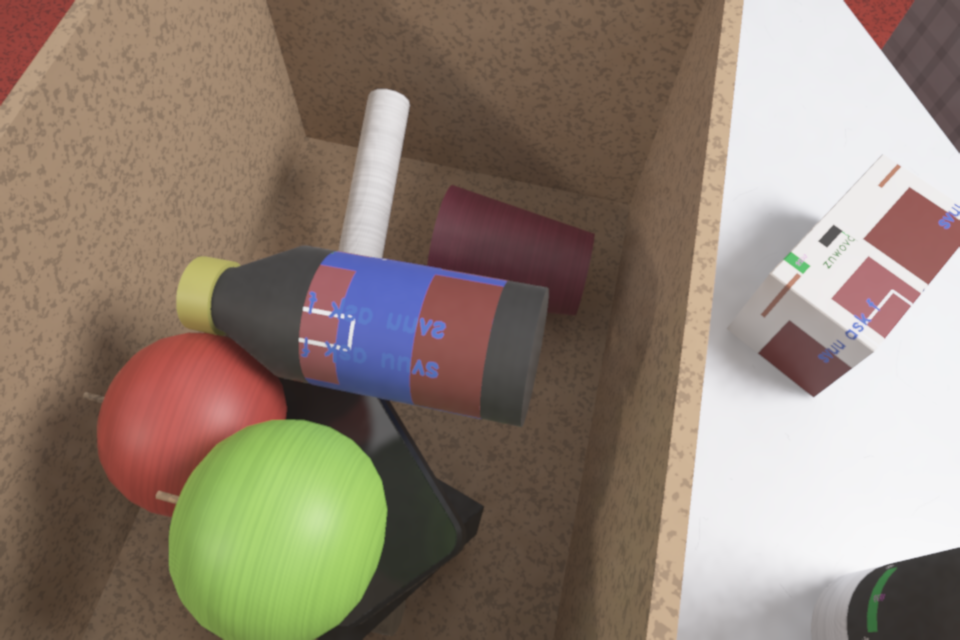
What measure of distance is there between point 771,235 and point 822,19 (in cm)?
23.4

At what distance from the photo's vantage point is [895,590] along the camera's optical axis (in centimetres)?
32.2

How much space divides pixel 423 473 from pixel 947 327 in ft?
1.278

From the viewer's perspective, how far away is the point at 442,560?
0.910 ft

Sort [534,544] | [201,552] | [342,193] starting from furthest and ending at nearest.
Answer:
[342,193]
[534,544]
[201,552]

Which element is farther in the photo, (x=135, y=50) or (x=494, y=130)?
(x=494, y=130)

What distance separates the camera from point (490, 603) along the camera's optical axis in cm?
38.8

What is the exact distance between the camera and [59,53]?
268 mm

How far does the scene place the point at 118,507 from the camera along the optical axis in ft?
1.256

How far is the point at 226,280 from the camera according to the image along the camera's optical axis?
0.884 ft

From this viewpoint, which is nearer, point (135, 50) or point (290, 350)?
point (290, 350)

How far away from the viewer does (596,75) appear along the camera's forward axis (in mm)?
410

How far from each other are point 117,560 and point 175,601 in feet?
0.137

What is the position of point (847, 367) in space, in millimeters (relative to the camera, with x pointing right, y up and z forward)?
(211, -27, 406)

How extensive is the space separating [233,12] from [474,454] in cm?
28.4

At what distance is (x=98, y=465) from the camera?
35.5 centimetres

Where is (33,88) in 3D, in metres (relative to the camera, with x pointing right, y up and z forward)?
(-0.165, 0.085, 0.260)
